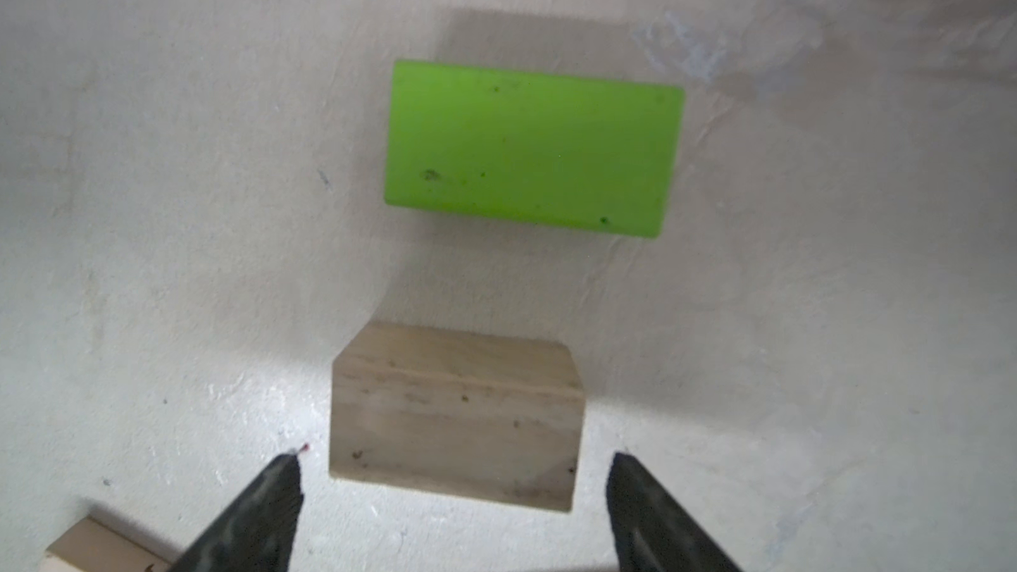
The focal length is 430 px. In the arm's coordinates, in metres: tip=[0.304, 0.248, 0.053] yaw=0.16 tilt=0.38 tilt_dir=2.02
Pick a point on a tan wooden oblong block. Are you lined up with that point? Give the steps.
Tan wooden oblong block: at (455, 410)
Where the gripper would land: (456, 455)
Error right in the image ≈ 0.001 m
Error up in the image ≈ 0.011 m
Image right, in the arm's axes = (cos(yaw), sin(yaw)) = (cos(0.16), sin(0.16)) = (0.987, 0.159)
Image up, in the arm's axes = (-sin(yaw), cos(yaw)) = (-0.159, 0.987)
Move = error right × image right + error up × image up = 0.001 × (0.987, 0.159) + 0.011 × (-0.159, 0.987) = (-0.001, 0.011) m
New position = tip + move = (0.304, 0.248) + (-0.001, 0.011) = (0.303, 0.259) m
Distance to move = √((-0.001)² + 0.011²) = 0.011 m
Lined up (within 0.02 m)? 0.011 < 0.02, so yes
